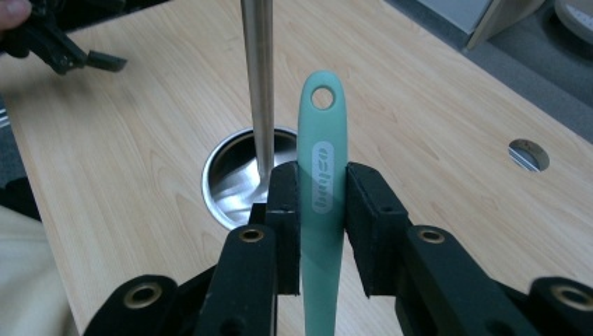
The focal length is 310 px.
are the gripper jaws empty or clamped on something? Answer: They're clamped on a handle.
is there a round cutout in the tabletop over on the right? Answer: Yes, there's a round cutout in the tabletop on the right.
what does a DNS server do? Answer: It translates domain names into IP addresses.
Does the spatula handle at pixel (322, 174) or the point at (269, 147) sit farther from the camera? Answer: The point at (269, 147).
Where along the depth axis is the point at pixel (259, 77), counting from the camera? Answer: 21.0 cm.
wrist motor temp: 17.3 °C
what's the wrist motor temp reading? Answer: The wrist motor is reading 17.3 °C.
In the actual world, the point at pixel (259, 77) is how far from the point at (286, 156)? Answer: 16.0 cm.
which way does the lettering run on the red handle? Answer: Lengthwise, but the handle's teal, not red.
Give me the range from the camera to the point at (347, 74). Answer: 44.4 cm.
